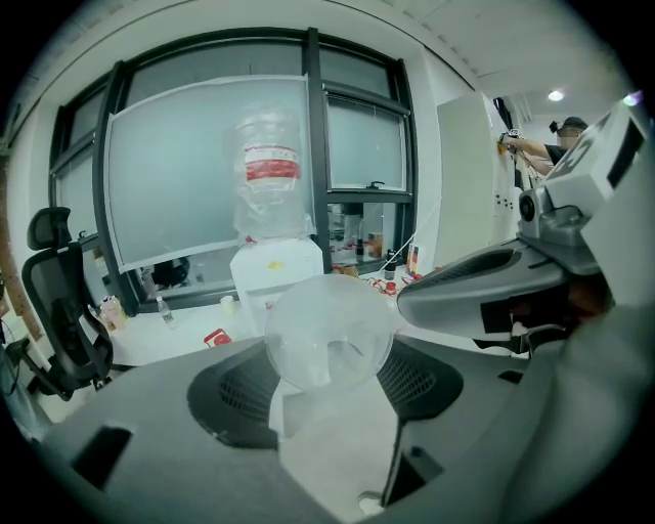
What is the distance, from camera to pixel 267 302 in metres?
0.50

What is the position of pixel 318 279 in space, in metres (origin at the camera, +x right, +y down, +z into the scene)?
(-0.006, 0.012, 0.099)

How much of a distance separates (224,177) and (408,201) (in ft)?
4.99

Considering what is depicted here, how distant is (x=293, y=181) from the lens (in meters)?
0.46

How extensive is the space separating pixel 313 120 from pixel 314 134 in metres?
0.11

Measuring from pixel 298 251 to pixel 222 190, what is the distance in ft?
2.63

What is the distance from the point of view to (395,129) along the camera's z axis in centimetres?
108.3

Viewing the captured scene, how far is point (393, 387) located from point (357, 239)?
5.341 ft

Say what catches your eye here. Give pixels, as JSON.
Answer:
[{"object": "cup", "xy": [328, 334]}]

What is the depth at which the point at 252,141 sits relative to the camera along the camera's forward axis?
365 millimetres

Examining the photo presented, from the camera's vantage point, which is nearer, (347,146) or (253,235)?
(253,235)

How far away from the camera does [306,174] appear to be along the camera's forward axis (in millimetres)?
977

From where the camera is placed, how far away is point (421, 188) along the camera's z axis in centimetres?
121.0

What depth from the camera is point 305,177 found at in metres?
0.98

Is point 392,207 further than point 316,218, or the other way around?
point 392,207

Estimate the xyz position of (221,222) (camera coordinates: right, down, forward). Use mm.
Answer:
(-710, -255, 900)

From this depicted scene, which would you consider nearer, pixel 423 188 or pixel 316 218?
pixel 316 218

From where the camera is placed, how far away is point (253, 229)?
1.551ft
